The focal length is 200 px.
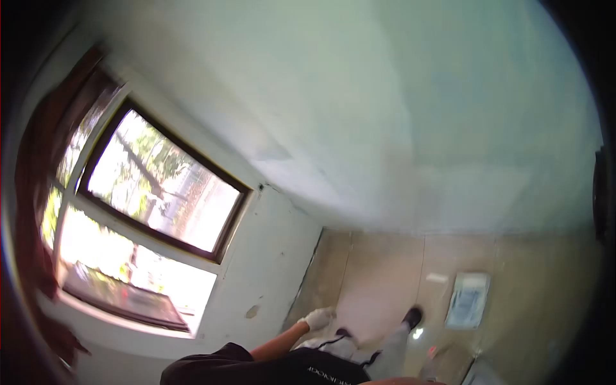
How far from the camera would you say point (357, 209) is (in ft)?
4.07

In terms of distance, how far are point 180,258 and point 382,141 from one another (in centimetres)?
104.3

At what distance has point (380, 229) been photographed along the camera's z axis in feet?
4.55

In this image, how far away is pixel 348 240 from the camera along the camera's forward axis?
160.5cm

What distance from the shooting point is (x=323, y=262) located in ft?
5.34

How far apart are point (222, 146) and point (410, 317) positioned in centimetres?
153.7

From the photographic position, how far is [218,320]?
993 mm

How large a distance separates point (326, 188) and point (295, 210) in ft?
1.36

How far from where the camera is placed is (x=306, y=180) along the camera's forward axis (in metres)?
1.07

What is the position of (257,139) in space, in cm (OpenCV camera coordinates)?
(-22.6, -25.4, 83.0)

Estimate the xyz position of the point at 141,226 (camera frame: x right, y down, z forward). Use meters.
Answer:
(-0.837, 0.153, 0.718)

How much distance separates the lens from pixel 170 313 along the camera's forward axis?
105.3 cm

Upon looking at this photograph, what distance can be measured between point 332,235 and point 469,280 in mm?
1216

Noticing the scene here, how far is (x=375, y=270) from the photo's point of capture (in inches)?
56.63

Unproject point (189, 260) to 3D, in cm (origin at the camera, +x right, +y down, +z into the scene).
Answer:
(-61.6, 33.4, 85.8)

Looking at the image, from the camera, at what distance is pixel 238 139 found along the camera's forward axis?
2.851 feet
